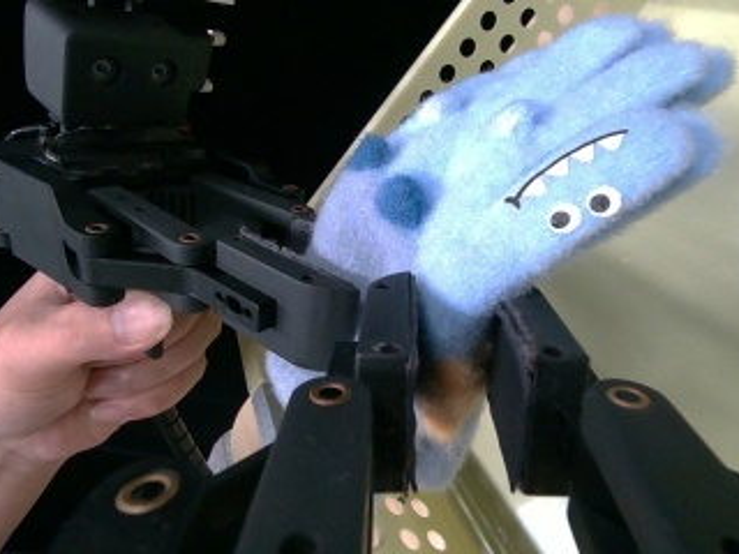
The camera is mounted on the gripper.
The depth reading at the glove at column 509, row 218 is 3.3 inches.
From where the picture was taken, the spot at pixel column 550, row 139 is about 3.3 inches away.
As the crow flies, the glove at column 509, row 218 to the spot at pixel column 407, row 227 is 1.0 inches.
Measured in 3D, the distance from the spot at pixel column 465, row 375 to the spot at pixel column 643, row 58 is 2.5 inches.
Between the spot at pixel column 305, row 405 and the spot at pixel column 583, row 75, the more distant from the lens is the spot at pixel column 583, row 75.
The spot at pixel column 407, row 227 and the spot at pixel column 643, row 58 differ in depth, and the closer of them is the spot at pixel column 643, row 58.
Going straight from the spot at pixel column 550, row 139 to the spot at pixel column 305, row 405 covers 2.3 inches.
